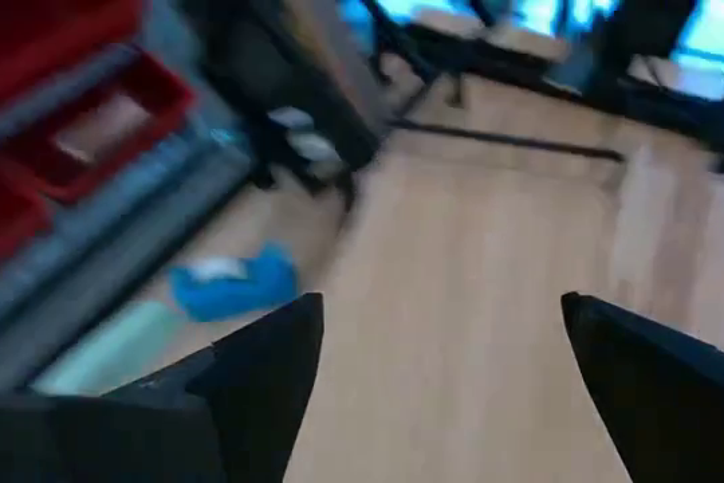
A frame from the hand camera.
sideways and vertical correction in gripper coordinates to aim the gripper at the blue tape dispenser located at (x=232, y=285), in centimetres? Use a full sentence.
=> The sideways and vertical offset from the gripper's axis to the blue tape dispenser located at (x=232, y=285) is 18.1 centimetres to the left and 12.9 centimetres down.
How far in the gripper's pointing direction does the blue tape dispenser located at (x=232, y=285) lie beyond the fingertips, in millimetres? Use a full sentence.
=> The approach depth from the fingertips to the blue tape dispenser located at (x=232, y=285) is about 294 millimetres.
